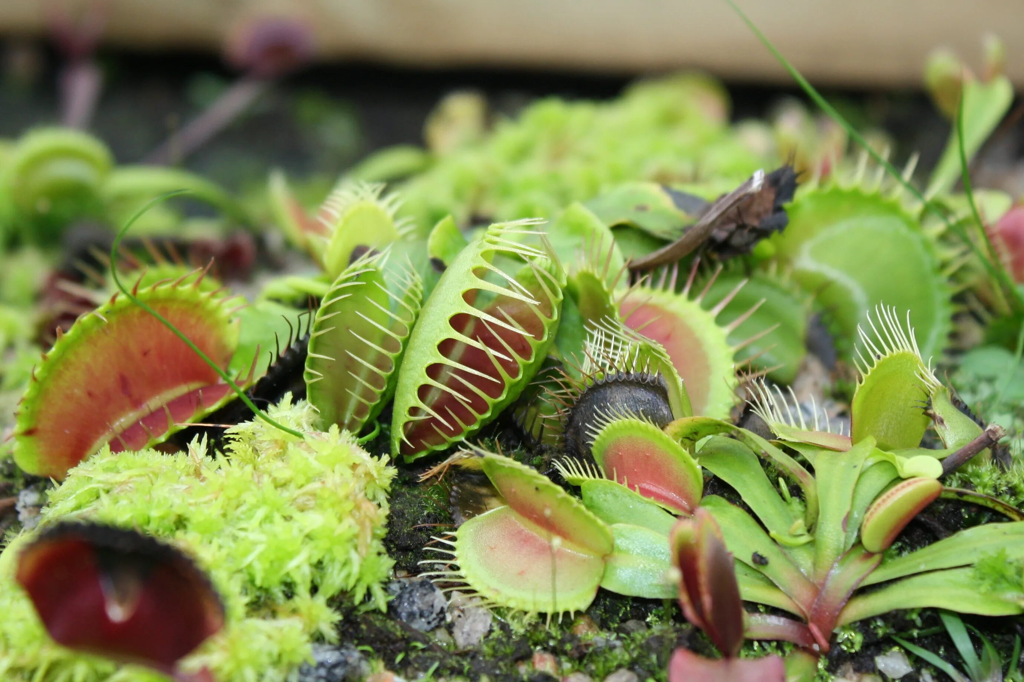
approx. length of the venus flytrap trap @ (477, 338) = 3 centimetres.
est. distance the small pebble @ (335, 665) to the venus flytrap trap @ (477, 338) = 4 centimetres.
